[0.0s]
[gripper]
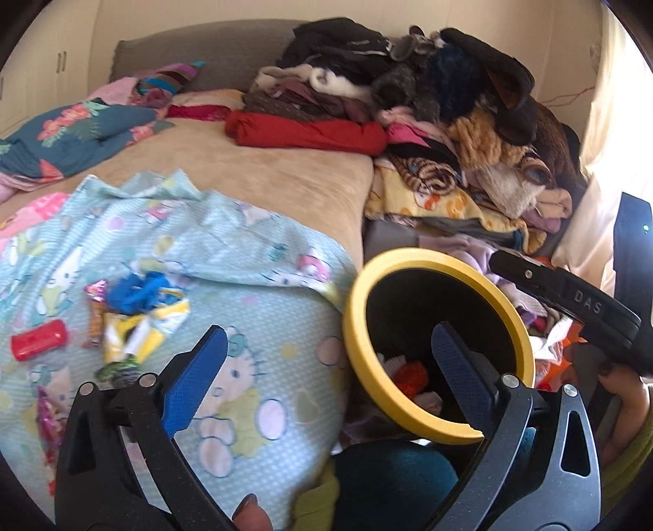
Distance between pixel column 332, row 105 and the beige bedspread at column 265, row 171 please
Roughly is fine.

444 millimeters

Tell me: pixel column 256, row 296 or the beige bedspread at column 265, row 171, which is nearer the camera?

pixel column 256, row 296

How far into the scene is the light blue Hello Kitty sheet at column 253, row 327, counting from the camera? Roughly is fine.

236 millimeters

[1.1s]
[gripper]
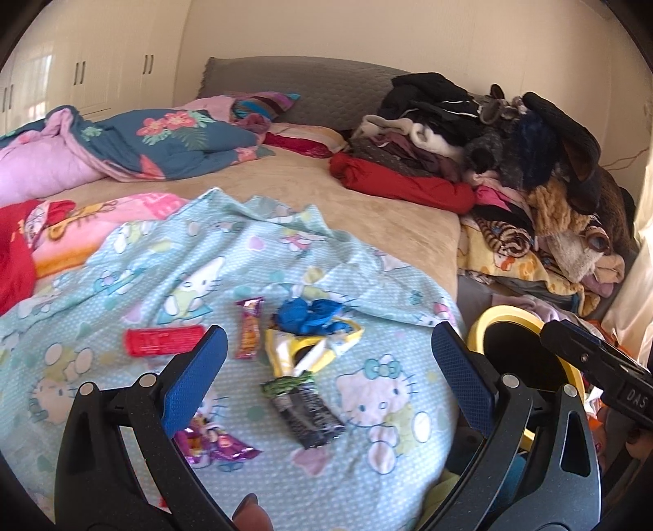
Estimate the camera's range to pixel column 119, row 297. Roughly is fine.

253 millimeters

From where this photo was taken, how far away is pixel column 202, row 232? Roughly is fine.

364 millimeters

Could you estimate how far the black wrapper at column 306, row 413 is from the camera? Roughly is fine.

188 millimeters

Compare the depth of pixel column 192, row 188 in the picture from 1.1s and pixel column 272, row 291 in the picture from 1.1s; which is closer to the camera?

pixel column 272, row 291 in the picture from 1.1s

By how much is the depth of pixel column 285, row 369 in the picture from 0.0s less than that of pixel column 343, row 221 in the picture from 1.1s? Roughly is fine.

369 millimeters

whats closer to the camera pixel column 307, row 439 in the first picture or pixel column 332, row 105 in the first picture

pixel column 307, row 439 in the first picture

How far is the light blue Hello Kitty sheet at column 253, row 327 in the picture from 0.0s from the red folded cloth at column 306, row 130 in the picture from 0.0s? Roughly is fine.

663 millimeters

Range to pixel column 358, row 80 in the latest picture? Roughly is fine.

1239 millimeters

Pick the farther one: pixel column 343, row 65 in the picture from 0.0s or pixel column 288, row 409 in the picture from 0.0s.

pixel column 343, row 65 in the picture from 0.0s

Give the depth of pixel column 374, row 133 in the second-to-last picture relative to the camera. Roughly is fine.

771 millimeters

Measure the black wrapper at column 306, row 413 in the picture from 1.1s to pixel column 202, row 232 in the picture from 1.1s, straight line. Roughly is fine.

307 millimeters

